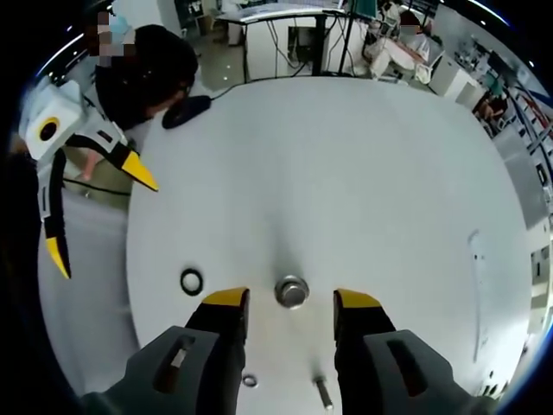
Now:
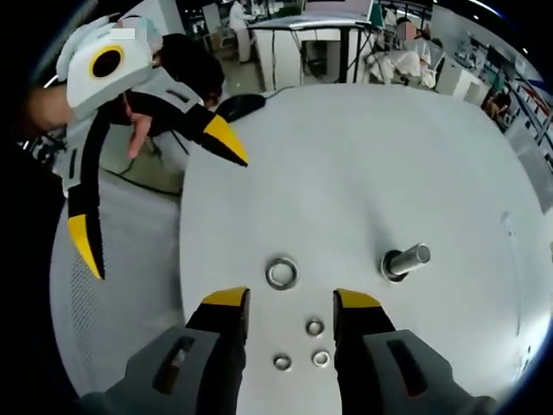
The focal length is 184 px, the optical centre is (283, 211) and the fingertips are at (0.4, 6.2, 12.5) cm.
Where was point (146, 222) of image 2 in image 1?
[99, 229]
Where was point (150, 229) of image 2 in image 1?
[102, 234]
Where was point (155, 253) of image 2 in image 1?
[108, 253]
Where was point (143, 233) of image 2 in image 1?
[98, 237]
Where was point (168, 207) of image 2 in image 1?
[116, 215]
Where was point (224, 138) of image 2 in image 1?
[137, 173]
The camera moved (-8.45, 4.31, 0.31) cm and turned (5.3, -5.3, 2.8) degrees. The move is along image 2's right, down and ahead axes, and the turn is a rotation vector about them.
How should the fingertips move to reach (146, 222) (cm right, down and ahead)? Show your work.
Same point in image 1: (99, 229)
Lens distortion: too large to triangulate
Estimated depth: about 19.7 cm
Right of the camera: about -18.5 cm
Down from the camera: about 1.5 cm
Offset = (right, down, depth) - fingertips = (-18.5, 1.5, 19.7) - (0.4, 6.2, 12.5) = (-18.9, -4.7, 7.2) cm
If I closed now, would that point be between the fingertips? no
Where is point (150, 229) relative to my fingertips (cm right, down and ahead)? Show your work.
Same point in image 1: (102, 234)
Lens distortion: too large to triangulate
Estimated depth: about 20.0 cm
Right of the camera: about -17.9 cm
Down from the camera: about 2.5 cm
Offset = (right, down, depth) - fingertips = (-17.9, 2.5, 20.0) - (0.4, 6.2, 12.5) = (-18.3, -3.7, 7.5) cm
If I closed now, would that point be between the fingertips? no
